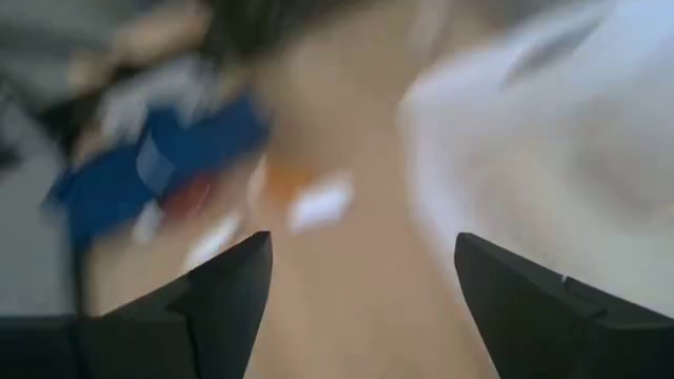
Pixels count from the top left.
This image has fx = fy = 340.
Tell me: point (503, 257) or point (35, 202), which is nearer the camera?
point (503, 257)

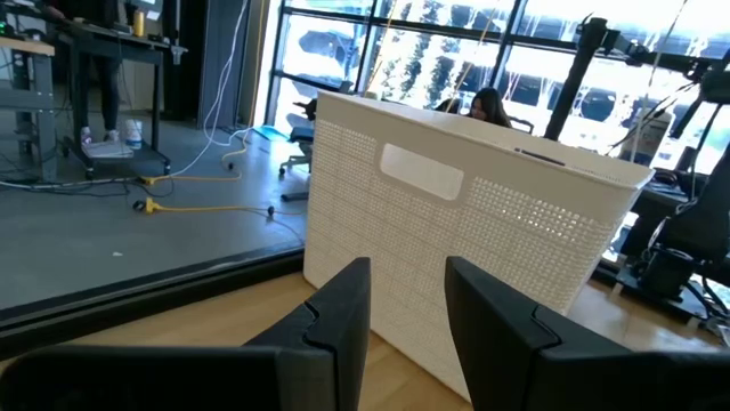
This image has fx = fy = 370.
Tell me: point (32, 252) or point (234, 188), which is nearer the camera?
point (32, 252)

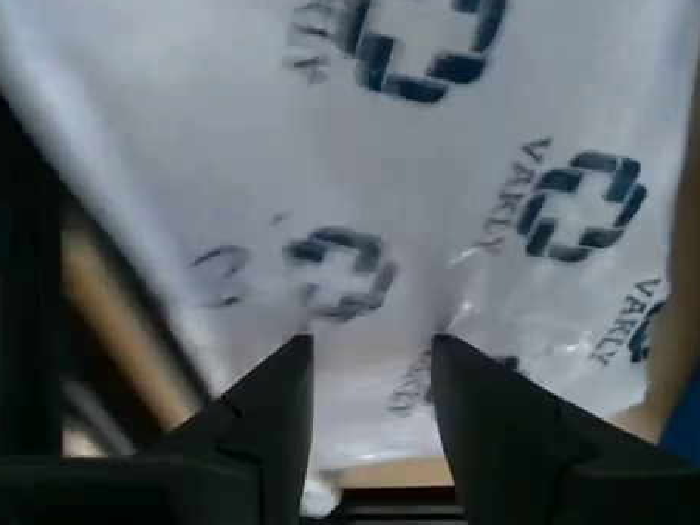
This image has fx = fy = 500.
Tell me: point (541, 446) or point (217, 374), which is nearer the camera?
point (541, 446)

